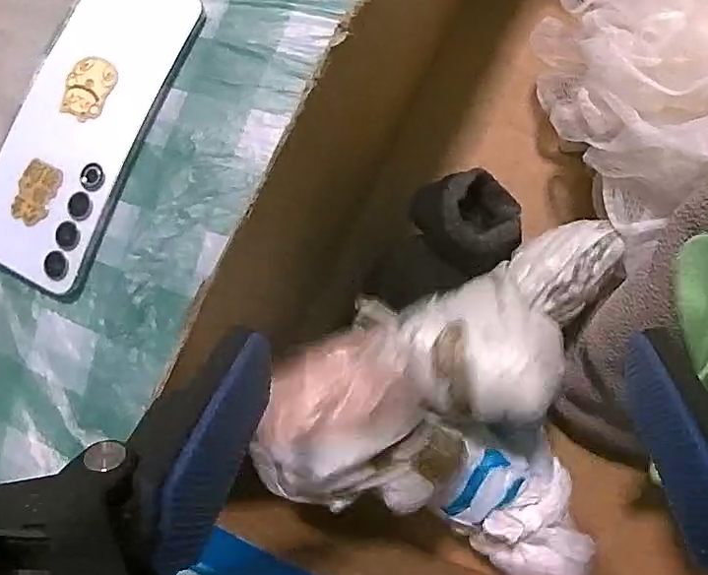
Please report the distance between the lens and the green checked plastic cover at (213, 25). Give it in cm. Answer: roughly 27.6 cm
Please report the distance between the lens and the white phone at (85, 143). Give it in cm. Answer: roughly 26.4 cm
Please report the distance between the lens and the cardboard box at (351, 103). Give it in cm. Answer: roughly 17.9 cm
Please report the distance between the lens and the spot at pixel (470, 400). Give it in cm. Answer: roughly 17.3 cm
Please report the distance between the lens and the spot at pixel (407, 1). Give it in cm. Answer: roughly 18.1 cm
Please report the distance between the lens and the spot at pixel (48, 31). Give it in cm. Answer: roughly 57.2 cm
